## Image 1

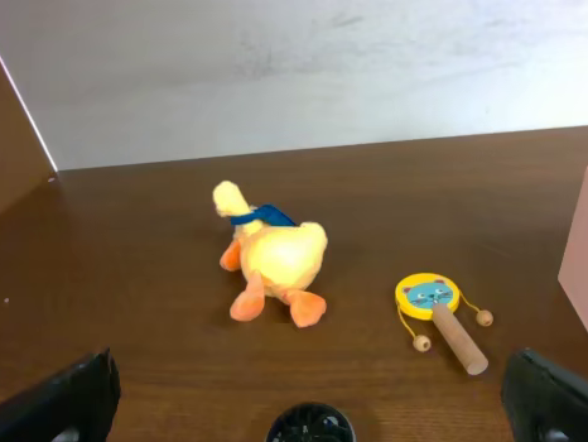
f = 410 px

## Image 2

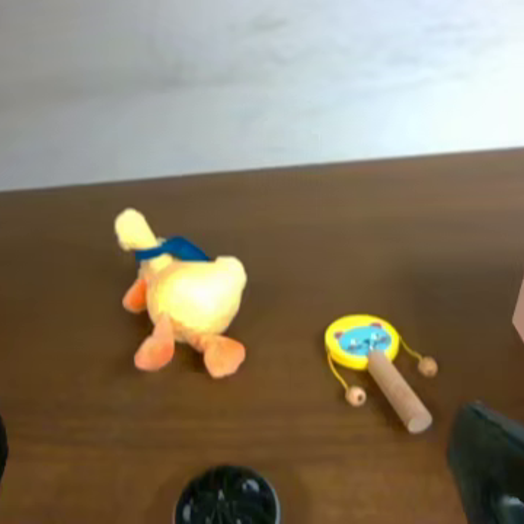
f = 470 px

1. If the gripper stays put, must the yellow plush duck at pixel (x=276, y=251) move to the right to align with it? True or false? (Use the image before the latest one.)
true
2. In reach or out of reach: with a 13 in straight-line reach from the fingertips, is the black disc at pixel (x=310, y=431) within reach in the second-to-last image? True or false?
true
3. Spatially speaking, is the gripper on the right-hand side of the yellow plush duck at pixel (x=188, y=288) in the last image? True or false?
true
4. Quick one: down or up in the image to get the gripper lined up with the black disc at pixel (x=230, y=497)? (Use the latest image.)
down
